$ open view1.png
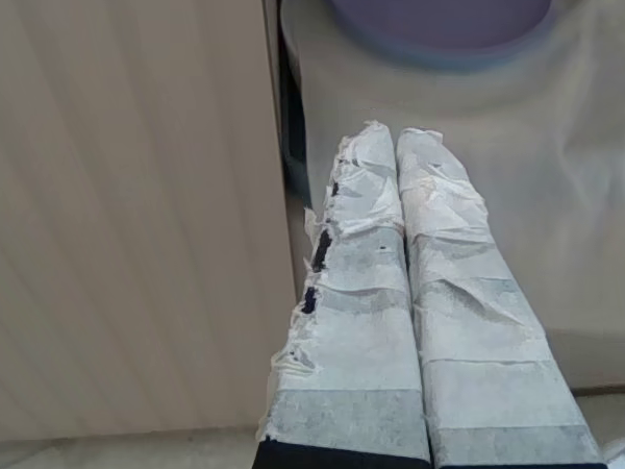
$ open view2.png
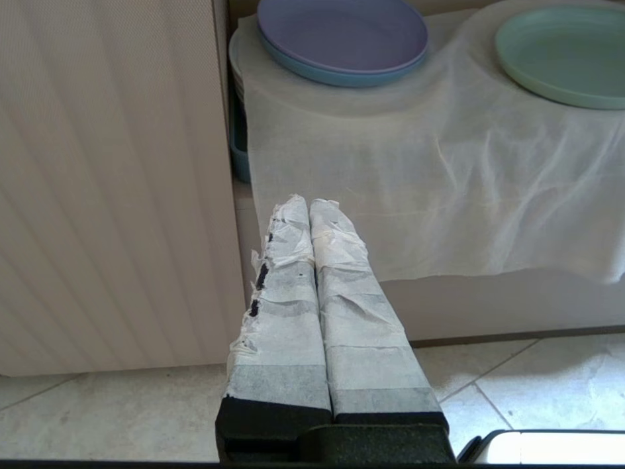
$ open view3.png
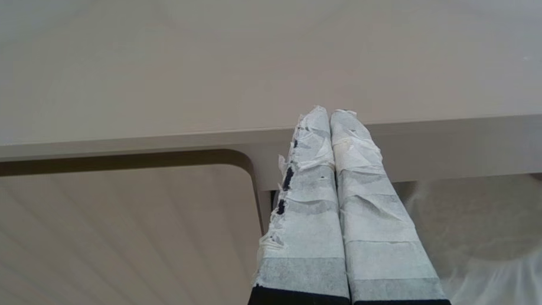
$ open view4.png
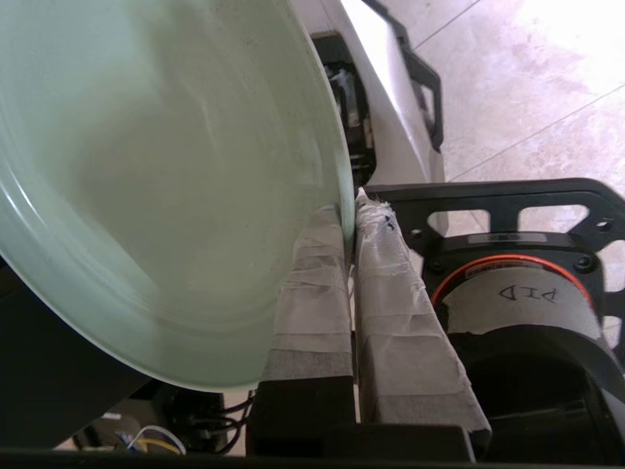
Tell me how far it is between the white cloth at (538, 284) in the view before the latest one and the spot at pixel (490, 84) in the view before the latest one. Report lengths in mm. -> Approx. 527 millimetres
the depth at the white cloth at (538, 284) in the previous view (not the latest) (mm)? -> Approx. 644 millimetres
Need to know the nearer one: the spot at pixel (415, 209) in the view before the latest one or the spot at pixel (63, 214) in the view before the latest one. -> The spot at pixel (63, 214) in the view before the latest one
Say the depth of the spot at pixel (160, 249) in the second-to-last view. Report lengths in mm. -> Approx. 434 millimetres
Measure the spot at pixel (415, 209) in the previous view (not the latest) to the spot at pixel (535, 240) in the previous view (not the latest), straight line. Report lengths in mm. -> Approx. 211 millimetres
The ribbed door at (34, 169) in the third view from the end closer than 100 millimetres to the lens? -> No
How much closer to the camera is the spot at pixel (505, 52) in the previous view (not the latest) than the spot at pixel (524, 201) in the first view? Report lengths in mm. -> 169 millimetres
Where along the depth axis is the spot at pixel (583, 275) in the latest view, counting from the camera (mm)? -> Approx. 239 millimetres
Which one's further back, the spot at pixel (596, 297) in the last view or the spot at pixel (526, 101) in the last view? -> The spot at pixel (526, 101) in the last view
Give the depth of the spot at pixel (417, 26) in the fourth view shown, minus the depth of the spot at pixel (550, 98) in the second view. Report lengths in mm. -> 458 millimetres
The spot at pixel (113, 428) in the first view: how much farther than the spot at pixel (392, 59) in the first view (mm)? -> Approx. 259 millimetres
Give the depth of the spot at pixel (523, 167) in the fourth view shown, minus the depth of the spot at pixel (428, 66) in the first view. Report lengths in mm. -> 545 millimetres
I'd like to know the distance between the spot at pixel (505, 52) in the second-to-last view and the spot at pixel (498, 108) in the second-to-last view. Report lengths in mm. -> Approx. 75 millimetres
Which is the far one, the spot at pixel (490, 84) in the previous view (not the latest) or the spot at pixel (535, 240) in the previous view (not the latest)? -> The spot at pixel (535, 240) in the previous view (not the latest)
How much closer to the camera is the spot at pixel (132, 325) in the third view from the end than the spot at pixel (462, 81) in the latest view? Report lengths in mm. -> 417 millimetres
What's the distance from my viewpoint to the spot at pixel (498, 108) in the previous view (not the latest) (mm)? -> Approx. 290 millimetres
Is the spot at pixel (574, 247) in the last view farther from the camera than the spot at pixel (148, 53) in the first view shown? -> No
